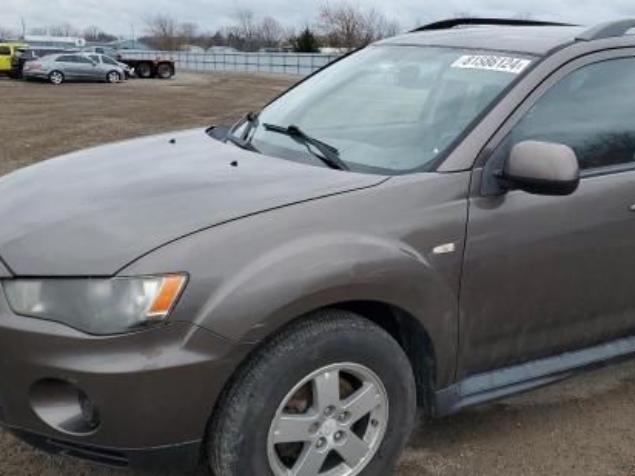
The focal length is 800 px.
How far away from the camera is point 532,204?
122 inches

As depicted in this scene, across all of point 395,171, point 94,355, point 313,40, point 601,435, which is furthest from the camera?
point 313,40

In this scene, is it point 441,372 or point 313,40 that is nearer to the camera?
point 441,372

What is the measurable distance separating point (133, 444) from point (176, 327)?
1.31 feet

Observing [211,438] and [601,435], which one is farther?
[601,435]

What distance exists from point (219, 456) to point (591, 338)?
5.85ft

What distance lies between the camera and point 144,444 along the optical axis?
2.50 m

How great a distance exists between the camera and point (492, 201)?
3002 millimetres

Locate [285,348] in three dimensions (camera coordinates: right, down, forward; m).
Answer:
(-0.10, 0.36, 2.62)

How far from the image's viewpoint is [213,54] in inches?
2747

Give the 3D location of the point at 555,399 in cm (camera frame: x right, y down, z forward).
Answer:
(120, 81, 391)

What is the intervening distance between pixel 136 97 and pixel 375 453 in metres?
24.6

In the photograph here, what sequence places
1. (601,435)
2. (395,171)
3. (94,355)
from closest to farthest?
(94,355), (395,171), (601,435)

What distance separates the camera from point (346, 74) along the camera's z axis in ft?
13.1

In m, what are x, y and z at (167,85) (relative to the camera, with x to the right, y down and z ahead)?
(-6.44, -6.56, 35.69)

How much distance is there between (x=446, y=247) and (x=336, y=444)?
2.67ft

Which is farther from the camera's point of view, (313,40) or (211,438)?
(313,40)

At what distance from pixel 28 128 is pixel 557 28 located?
13636 millimetres

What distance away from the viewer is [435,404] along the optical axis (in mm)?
3082

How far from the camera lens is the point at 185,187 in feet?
9.49

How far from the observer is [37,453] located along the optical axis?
3.34 m

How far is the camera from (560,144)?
3.07m

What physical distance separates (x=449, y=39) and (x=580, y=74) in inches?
29.4
